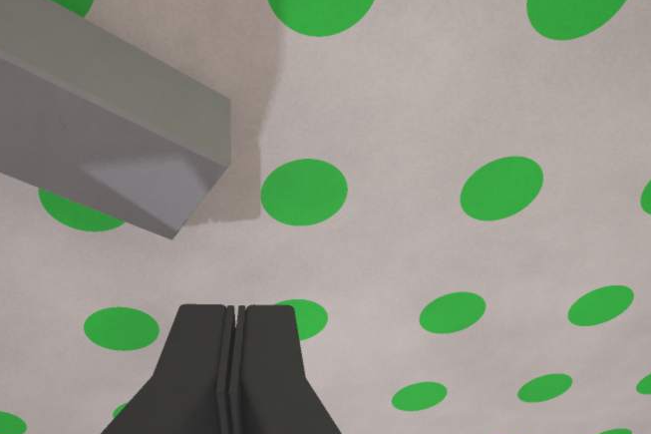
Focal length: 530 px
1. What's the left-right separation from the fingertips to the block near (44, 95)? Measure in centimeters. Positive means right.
-2.4
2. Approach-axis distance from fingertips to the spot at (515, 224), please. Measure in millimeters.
33
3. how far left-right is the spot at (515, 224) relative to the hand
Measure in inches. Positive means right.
2.7
